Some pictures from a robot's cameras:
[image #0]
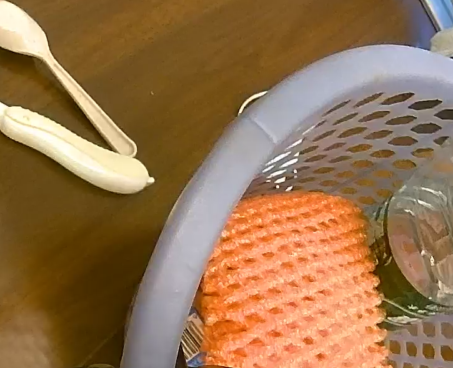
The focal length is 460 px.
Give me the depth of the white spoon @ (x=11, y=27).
Approx. 26.4 cm.
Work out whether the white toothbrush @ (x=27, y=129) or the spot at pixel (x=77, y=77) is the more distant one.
The spot at pixel (x=77, y=77).
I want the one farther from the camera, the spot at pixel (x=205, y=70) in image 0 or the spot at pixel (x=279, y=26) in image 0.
The spot at pixel (x=279, y=26) in image 0.
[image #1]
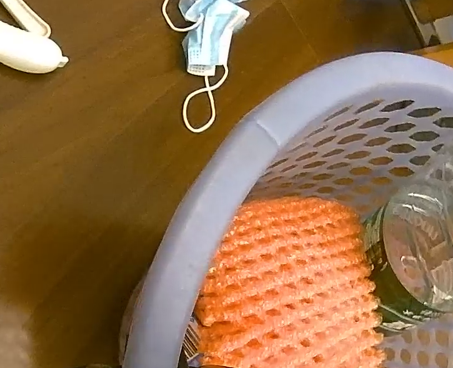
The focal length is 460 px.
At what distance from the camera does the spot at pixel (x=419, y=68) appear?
Approx. 14.5 cm.
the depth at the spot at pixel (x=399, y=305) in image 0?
Approx. 17.3 cm.
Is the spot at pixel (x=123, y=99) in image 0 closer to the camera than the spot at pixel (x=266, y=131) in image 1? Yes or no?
No.
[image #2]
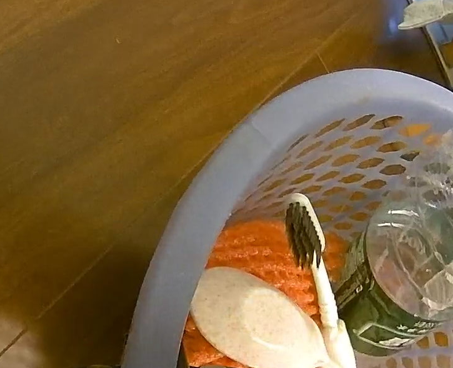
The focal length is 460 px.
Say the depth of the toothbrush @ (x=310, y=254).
Approx. 16.5 cm.
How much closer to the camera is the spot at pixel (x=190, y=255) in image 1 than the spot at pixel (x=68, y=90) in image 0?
19.4 cm.
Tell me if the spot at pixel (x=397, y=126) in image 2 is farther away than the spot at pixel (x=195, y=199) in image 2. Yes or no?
Yes.
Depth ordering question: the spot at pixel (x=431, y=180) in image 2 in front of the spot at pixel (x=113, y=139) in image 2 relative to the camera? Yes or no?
Yes.
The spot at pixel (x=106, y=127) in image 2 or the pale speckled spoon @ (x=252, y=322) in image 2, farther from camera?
The spot at pixel (x=106, y=127) in image 2.
